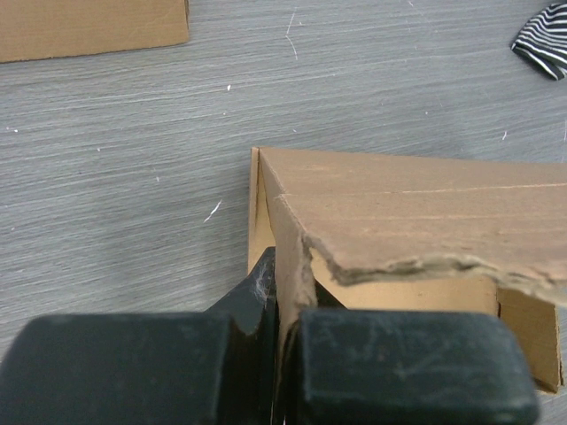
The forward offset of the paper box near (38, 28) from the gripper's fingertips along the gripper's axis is 20.4 cm.
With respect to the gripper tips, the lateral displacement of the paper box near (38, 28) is 19.3 cm to the left.
